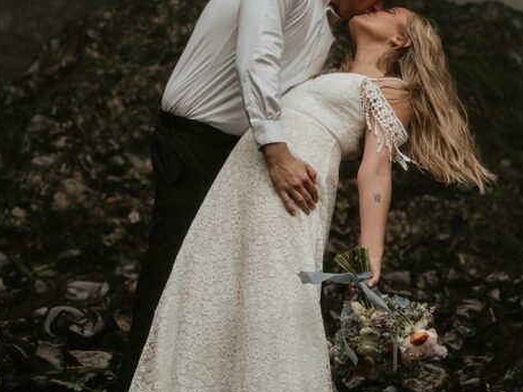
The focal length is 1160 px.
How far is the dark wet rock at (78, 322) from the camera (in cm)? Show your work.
Edges: (43, 322), (105, 324)
Real size ≈ 35.7 cm
Size in the image = √((105 - 43)² + (324 - 322)²) = 62 px
Depth = focal length × real size / size in the image = 1160 × 35.7 / 62 = 667.9 cm
